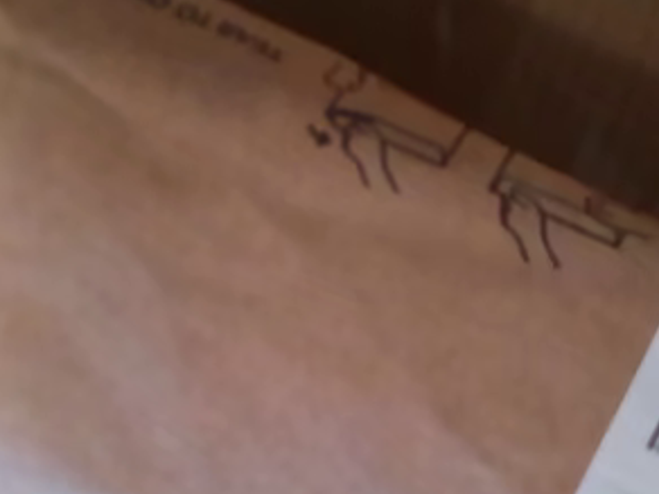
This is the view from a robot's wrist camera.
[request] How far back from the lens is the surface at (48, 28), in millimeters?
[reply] around 168 millimeters
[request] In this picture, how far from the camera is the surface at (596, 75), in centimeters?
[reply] around 23.7 centimeters
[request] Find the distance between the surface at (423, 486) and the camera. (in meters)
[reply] around 0.162 meters
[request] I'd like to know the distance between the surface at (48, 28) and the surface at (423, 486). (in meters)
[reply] around 0.071 meters
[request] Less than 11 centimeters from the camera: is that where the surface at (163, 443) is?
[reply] no
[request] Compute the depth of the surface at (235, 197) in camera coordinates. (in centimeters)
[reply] around 16.3 centimeters
